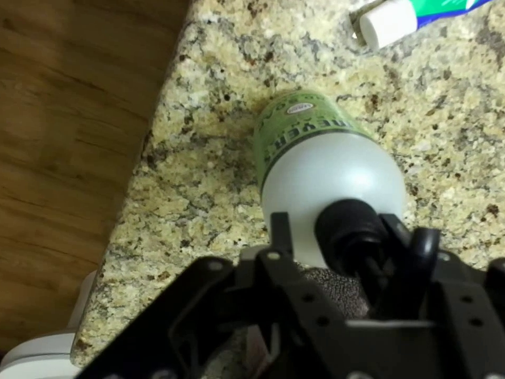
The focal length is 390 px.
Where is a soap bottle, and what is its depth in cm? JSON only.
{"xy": [323, 163], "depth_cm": 17.5}
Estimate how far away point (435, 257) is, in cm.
11.9
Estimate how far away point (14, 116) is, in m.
1.151
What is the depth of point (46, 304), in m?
1.485
